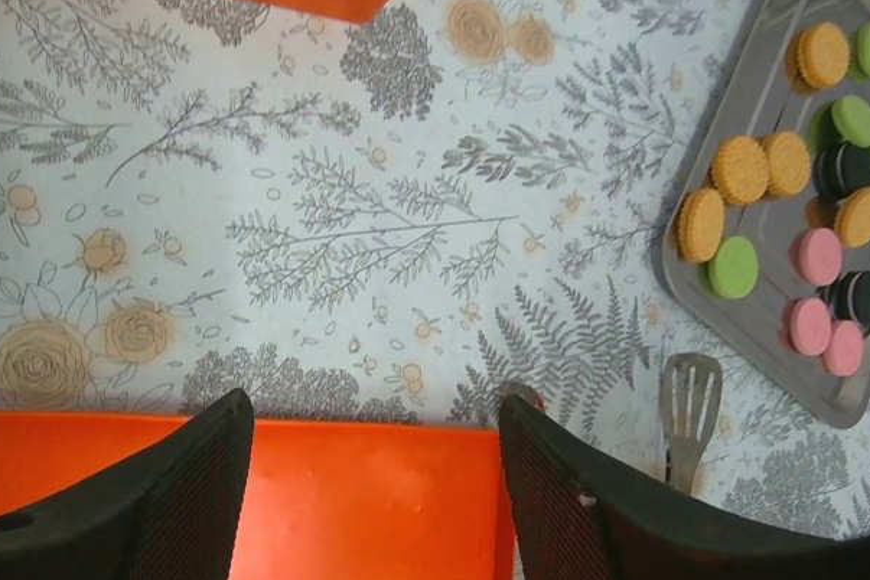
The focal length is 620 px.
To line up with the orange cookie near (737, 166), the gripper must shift right.
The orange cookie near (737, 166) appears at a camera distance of 43 cm.
